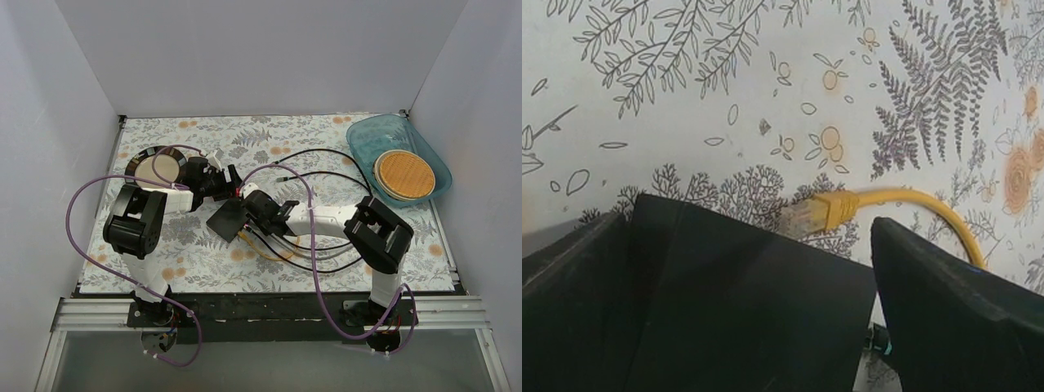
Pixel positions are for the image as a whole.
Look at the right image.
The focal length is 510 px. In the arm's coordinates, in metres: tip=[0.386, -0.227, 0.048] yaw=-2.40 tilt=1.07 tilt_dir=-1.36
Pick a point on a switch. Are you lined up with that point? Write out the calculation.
Switch: pixel (724, 356)
Where the gripper would land if lowered straight down: (739, 225)
Offset right in the image ≈ -0.003 m
Offset up in the image ≈ -0.039 m
Image right, in the arm's axes = (cos(yaw), sin(yaw)) = (cos(-2.40), sin(-2.40)) = (-0.737, -0.675)
Image up, in the arm's axes = (-sin(yaw), cos(yaw)) = (0.675, -0.737)
Move = offset right × image right + offset up × image up = -0.003 × (-0.737, -0.675) + (-0.039) × (0.675, -0.737) = (-0.024, 0.031) m
Goal = tip + move = (0.386, -0.227) + (-0.024, 0.031) = (0.362, -0.196) m
Distance to move = √((-0.024)² + 0.031²) = 0.039 m
Lined up (within 0.02 m)? 0.039 ≥ 0.02, so no
